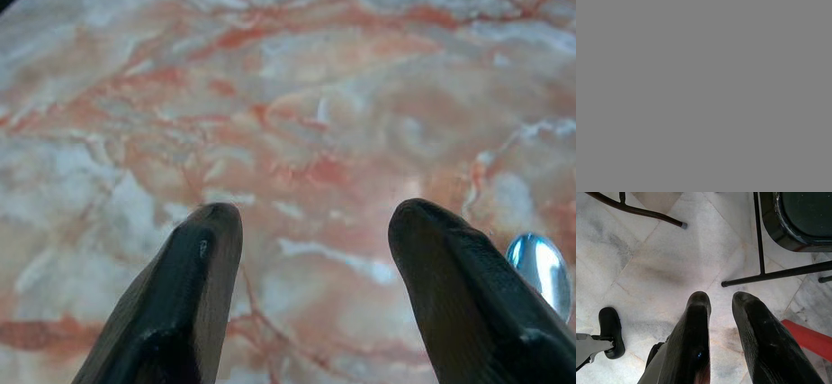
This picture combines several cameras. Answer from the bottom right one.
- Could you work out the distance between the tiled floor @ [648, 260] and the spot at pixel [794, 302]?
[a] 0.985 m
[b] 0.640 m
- b
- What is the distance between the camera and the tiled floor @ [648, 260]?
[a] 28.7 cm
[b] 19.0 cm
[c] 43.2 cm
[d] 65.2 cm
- d
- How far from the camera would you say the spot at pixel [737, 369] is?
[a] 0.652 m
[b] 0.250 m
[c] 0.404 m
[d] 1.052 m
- a
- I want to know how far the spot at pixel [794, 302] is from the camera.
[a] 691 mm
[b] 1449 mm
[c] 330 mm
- a
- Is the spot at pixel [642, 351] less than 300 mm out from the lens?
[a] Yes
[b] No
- b
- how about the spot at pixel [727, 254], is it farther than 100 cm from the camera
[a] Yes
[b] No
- b
